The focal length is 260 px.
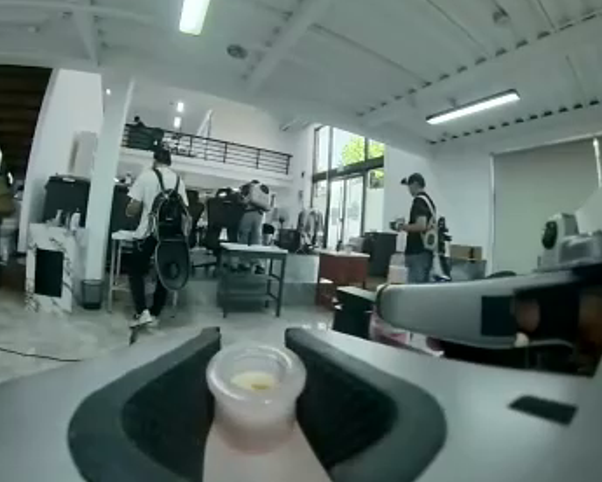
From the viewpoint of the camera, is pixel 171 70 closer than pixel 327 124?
Yes

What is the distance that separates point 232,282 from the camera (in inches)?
137.93

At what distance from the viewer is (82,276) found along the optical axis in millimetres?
2318

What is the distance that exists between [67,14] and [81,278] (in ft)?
9.778

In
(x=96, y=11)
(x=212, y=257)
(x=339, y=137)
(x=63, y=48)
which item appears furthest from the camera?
(x=339, y=137)

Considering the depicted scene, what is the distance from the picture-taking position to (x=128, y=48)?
7.370ft

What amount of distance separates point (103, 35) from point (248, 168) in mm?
3426

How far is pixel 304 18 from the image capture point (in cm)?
180.1

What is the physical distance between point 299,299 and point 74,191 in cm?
349.5

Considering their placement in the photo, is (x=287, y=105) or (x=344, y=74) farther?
(x=287, y=105)

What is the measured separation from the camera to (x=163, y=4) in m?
1.653

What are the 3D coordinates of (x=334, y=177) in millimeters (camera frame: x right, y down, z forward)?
(727, -1339, 5548)

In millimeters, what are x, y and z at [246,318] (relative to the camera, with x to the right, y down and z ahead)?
(-629, 951, 3137)

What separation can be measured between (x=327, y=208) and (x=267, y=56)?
3574mm

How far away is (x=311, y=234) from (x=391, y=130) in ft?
8.503

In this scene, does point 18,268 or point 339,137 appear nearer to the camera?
point 18,268

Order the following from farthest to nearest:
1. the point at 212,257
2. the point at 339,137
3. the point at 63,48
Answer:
1. the point at 339,137
2. the point at 212,257
3. the point at 63,48

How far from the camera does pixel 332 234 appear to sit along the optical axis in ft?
18.835

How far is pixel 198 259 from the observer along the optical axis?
3819mm

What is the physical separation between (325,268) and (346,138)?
2985 mm

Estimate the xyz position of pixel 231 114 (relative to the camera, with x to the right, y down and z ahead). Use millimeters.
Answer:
(-1344, -2517, 4708)

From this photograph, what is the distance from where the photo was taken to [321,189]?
18.224 ft

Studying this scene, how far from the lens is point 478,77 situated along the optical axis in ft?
8.440
